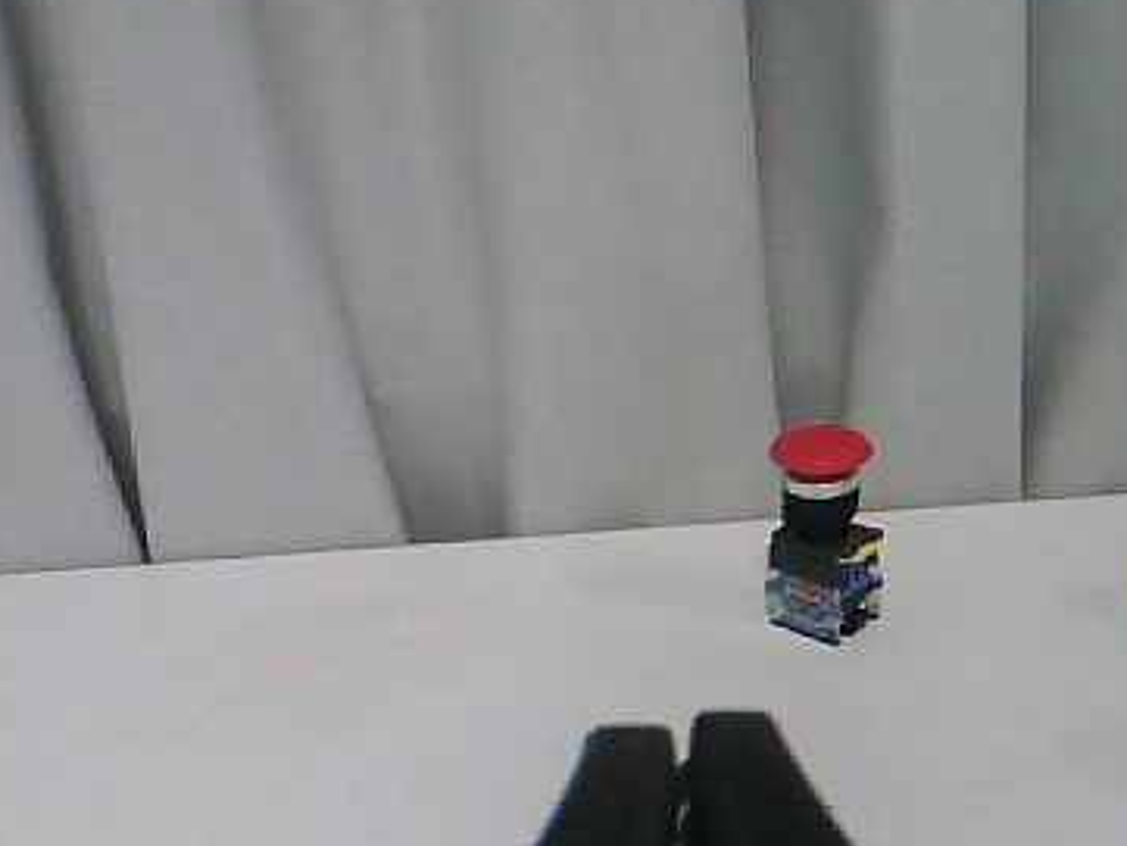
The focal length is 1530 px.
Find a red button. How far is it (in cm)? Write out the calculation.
Location: (822, 451)
Edges: (772, 454), (872, 454)
Size in the image = 872 - 772 = 100 px
True size ~ 3.7 cm
Distance from the camera = focal length * true size / size in the image = 1530 * 3.7 / 100 = 56.6 cm
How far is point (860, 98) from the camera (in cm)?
60.7
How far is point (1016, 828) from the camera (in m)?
0.47
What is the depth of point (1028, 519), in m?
0.67
